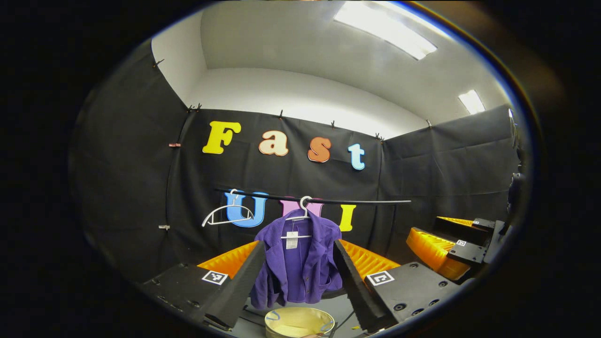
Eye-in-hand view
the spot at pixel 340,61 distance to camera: 1477 mm.
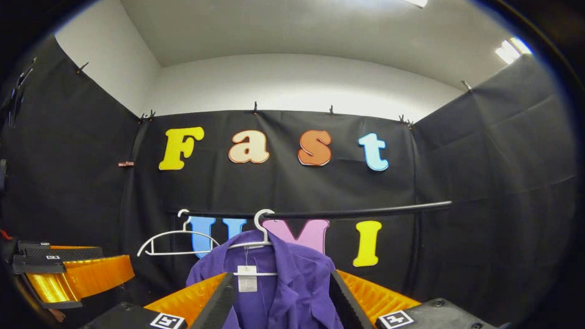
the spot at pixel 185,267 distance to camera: 757 mm.
